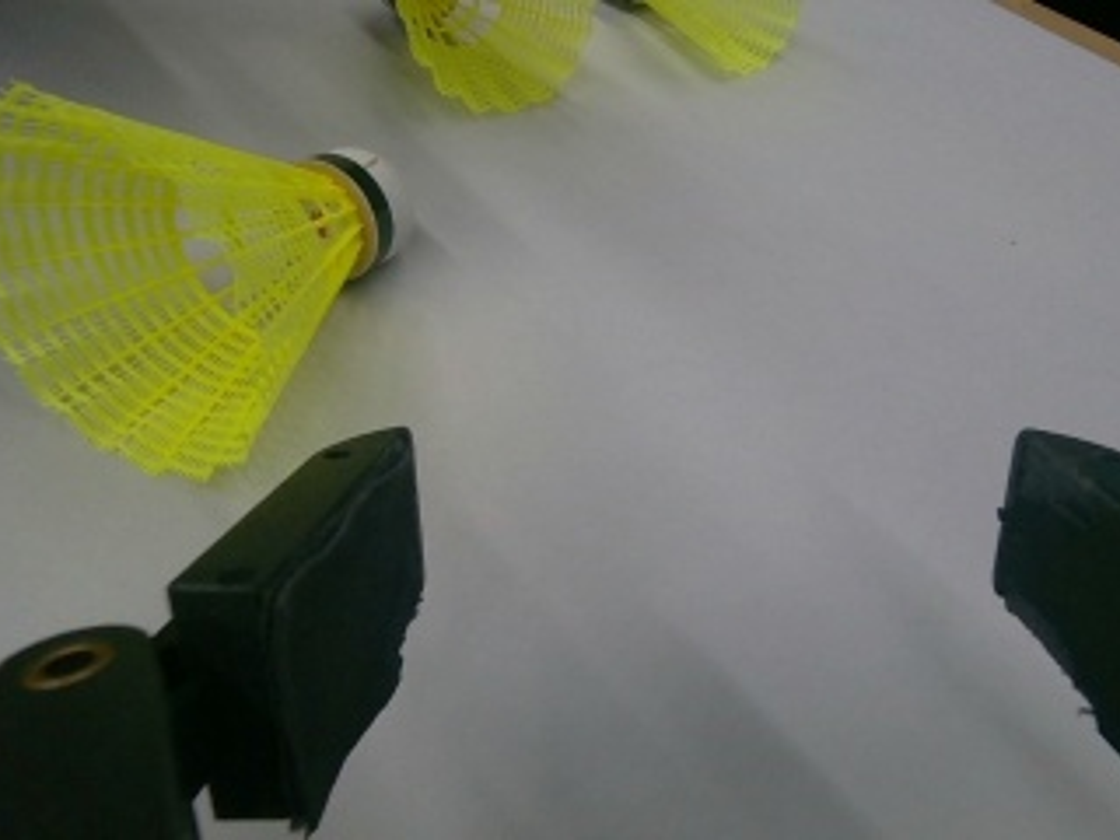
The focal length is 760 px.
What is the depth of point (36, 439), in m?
0.139
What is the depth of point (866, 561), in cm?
14.9
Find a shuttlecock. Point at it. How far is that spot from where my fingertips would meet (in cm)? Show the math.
Where the fingertips would meet: at (702, 463), depth: about 11.2 cm
Shuttlecock: at (155, 253), depth: about 15.1 cm
Ahead = object depth - fingertip depth = 15.1 - 11.2 = 3.9 cm
Right of the fingertips: about -10.6 cm
Down from the fingertips: about -4.0 cm
Distance = sqrt(ahead^2 + right^2 + down^2) = sqrt(3.9^2 + (-10.6)^2 + (-4.0)^2) = 12.0 cm
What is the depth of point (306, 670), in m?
0.064
